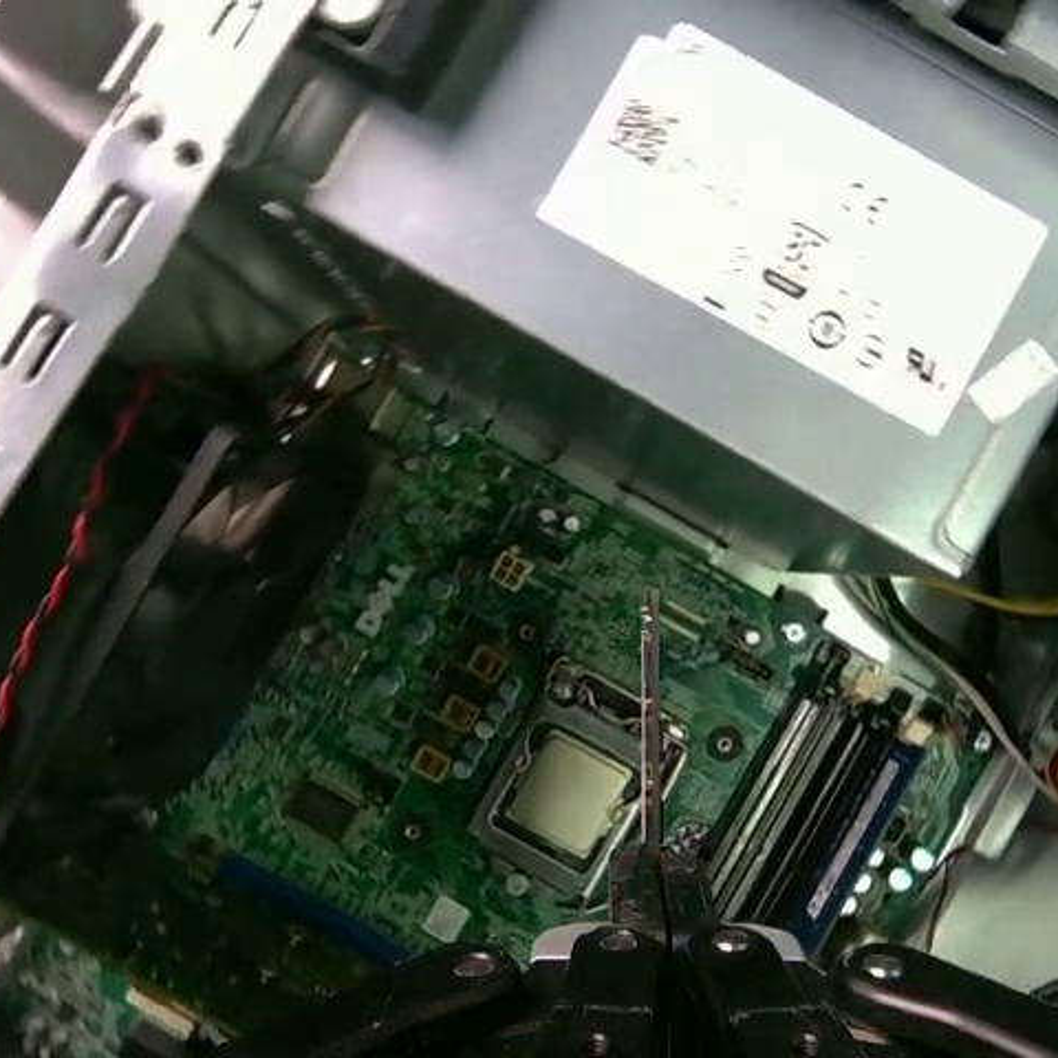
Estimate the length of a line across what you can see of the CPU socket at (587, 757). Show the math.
Physical size ≈ 6.6 cm
Opposite edges: (527, 871), (623, 690)
Size in the image = √((623 − 527)² + (871 − 690)²) = 205 px
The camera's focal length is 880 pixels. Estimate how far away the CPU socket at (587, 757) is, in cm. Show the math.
Distance from the camera = focal length × physical size / size in the image = 880 × 6.6 / 205 = 28.3 cm
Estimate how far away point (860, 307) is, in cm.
15.0
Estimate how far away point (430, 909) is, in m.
0.285
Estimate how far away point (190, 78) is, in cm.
13.5
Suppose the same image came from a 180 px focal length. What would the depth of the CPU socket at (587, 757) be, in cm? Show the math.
Distance from the camera = focal length × physical size / size in the image = 180 × 6.6 / 205 = 5.8 cm
